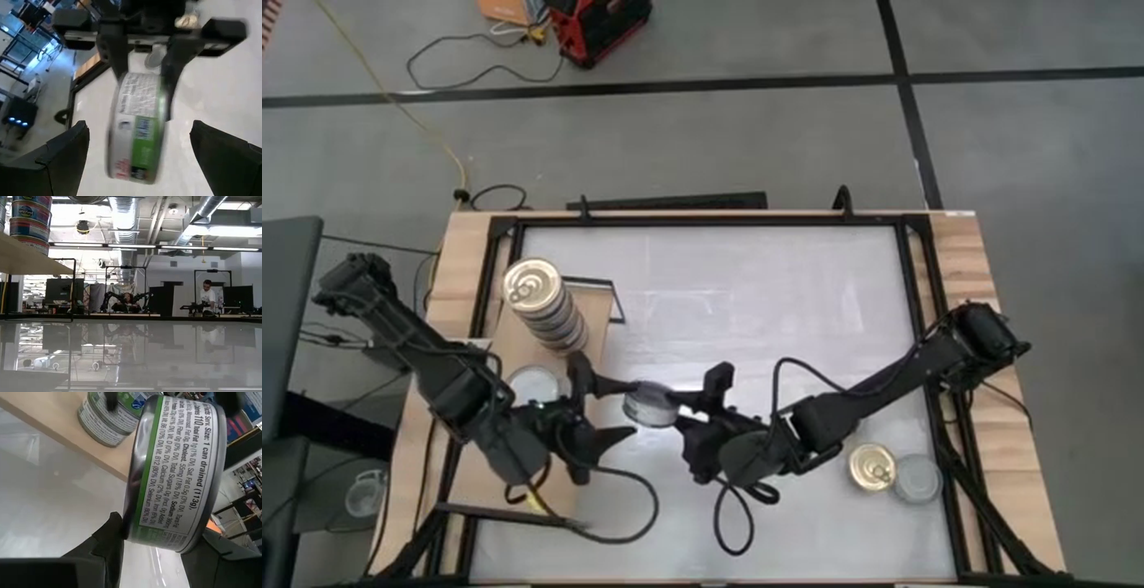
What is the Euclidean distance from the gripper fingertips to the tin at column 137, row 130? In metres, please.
~0.005 m
